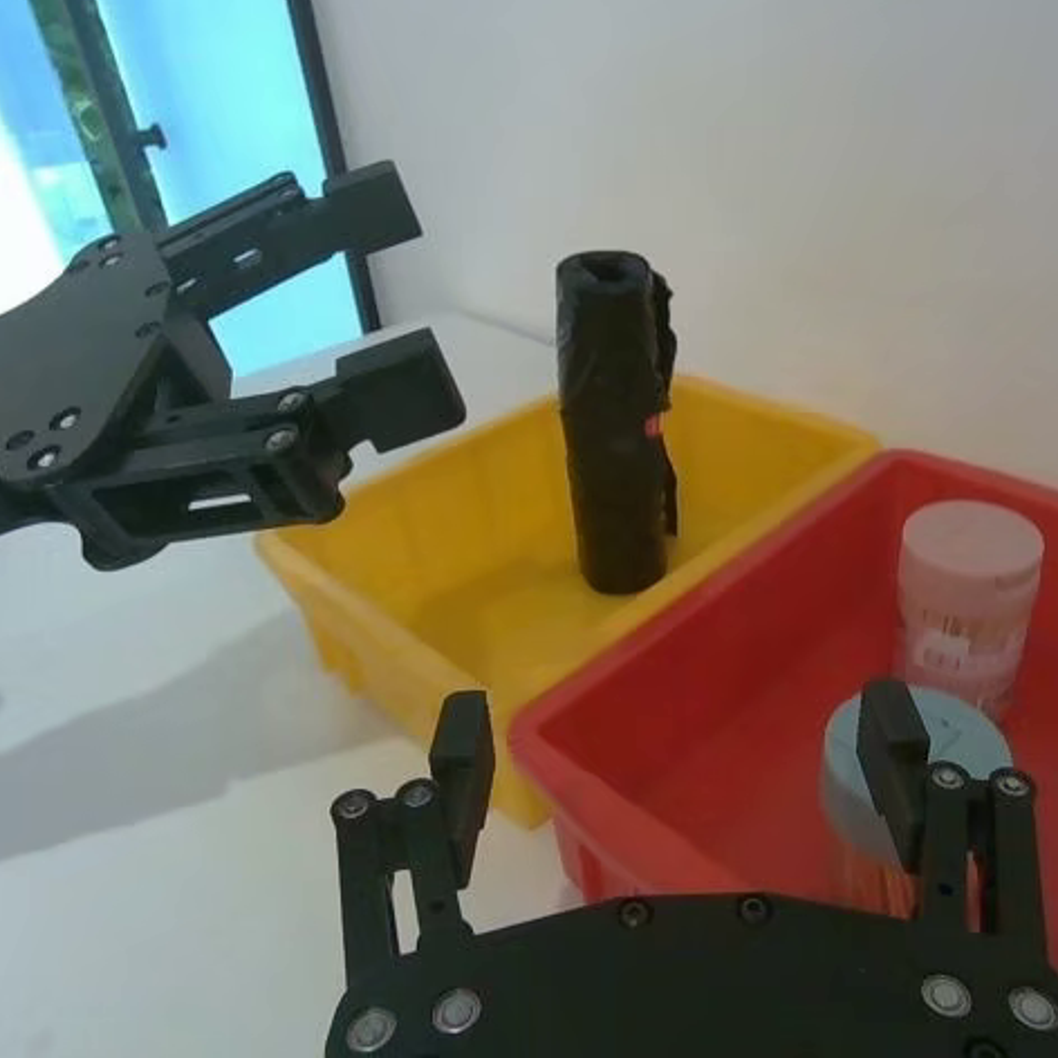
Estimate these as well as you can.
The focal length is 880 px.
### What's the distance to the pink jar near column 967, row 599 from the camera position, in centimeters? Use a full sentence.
The distance from the camera to the pink jar near column 967, row 599 is 31.0 centimeters.

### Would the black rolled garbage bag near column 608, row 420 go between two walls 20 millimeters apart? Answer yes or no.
No

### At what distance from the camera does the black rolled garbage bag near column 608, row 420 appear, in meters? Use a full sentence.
In this image, the depth of the black rolled garbage bag near column 608, row 420 is roughly 0.392 meters.

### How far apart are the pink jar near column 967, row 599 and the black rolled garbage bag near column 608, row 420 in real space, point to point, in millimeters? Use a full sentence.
Going straight from the pink jar near column 967, row 599 to the black rolled garbage bag near column 608, row 420 covers 169 millimeters.

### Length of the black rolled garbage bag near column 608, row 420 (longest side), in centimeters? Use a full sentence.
The object referred to as the black rolled garbage bag near column 608, row 420 is roughly 16.7 centimeters long.

